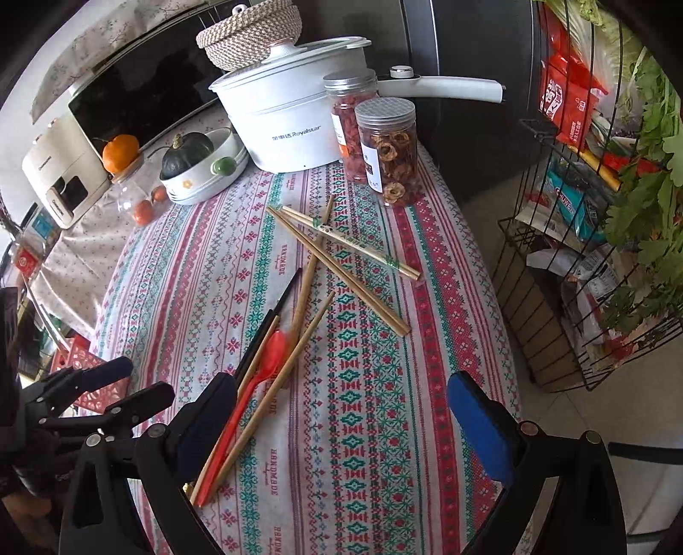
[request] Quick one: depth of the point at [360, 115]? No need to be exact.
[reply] Close to 0.20 meters.
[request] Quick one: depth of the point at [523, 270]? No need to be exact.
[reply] Maybe 0.33 meters.
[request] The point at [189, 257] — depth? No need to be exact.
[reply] Close to 0.32 meters.
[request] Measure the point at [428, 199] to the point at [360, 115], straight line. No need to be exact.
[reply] 0.13 meters or so.
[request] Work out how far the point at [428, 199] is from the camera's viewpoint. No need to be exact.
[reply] I'd say 0.29 meters.
